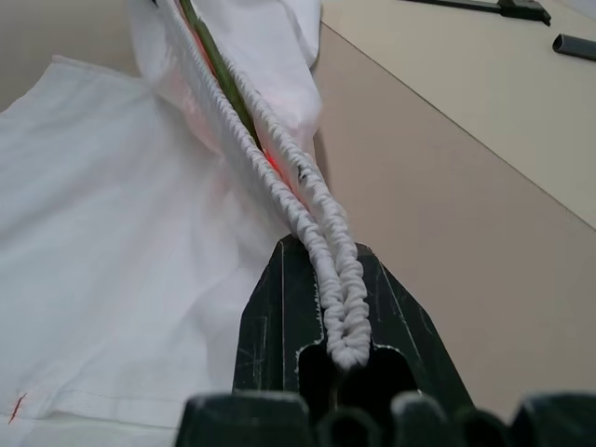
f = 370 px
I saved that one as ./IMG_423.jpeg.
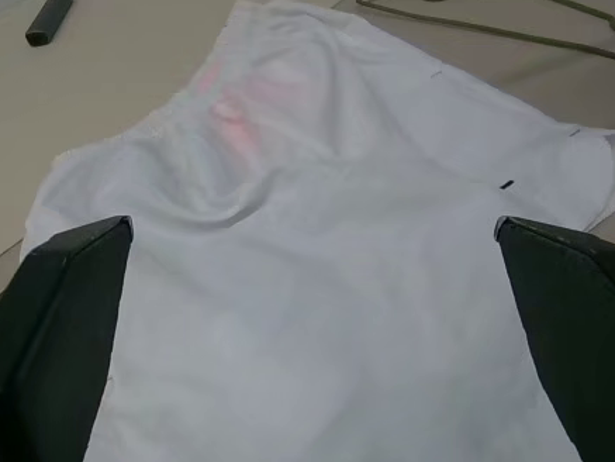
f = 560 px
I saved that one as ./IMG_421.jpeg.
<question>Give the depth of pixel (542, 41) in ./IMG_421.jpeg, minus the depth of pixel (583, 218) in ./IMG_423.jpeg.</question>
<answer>14.1 centimeters</answer>
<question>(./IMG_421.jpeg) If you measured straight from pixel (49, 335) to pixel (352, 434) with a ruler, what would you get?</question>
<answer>18.5 centimeters</answer>
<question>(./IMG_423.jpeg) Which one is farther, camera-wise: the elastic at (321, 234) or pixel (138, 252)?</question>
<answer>pixel (138, 252)</answer>
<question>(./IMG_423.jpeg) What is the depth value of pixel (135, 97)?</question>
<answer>30.9 centimeters</answer>
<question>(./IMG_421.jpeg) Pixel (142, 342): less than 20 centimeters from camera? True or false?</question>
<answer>false</answer>
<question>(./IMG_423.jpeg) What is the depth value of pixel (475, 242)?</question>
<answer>27.4 centimeters</answer>
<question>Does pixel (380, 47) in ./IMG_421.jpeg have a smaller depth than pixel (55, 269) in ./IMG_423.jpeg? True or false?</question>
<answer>false</answer>
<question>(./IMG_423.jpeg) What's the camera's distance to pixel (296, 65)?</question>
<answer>27.3 centimeters</answer>
